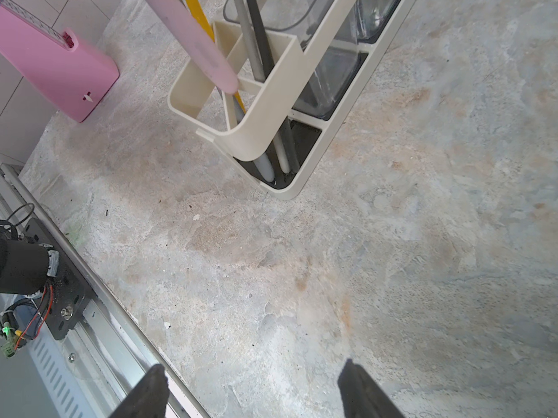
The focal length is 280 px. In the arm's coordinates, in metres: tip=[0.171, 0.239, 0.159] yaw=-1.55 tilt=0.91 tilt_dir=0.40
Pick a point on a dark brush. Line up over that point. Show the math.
Dark brush: pixel (261, 33)
Where the gripper would land: (340, 350)
Error right in the picture ≈ -0.008 m
Error up in the picture ≈ 0.180 m
Picture right, in the arm's axes = (cos(yaw), sin(yaw)) = (cos(-1.55), sin(-1.55)) = (0.021, -1.000)
Picture up, in the arm's axes = (-sin(yaw), cos(yaw)) = (1.000, 0.021)
Move = error right × picture right + error up × picture up = -0.008 × (0.021, -1.000) + 0.180 × (1.000, 0.021) = (0.180, 0.012) m
Goal = tip + move = (0.171, 0.239) + (0.180, 0.012) = (0.351, 0.251) m
Distance to move = √(0.180² + 0.012²) = 0.180 m
Lined up to begin with (within 0.02 m)? 0.180 ≥ 0.02, so no
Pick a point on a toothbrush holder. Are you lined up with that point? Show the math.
Toothbrush holder: pixel (300, 74)
Where the gripper would land: (340, 350)
Error right in the picture ≈ 0.007 m, after correcting for the viewing angle (in raw pixels, the point is left of the landing spot)
Error up in the picture ≈ 0.167 m
Picture right, in the arm's axes = (cos(yaw), sin(yaw)) = (cos(-1.55), sin(-1.55)) = (0.021, -1.000)
Picture up, in the arm's axes = (-sin(yaw), cos(yaw)) = (1.000, 0.021)
Move = error right × picture right + error up × picture up = 0.007 × (0.021, -1.000) + 0.167 × (1.000, 0.021) = (0.167, -0.003) m
Goal = tip + move = (0.171, 0.239) + (0.167, -0.003) = (0.338, 0.236) m
Distance to move = √(0.167² + (-0.003)²) = 0.167 m
Lined up (within 0.02 m)? 0.167 ≥ 0.02, so no
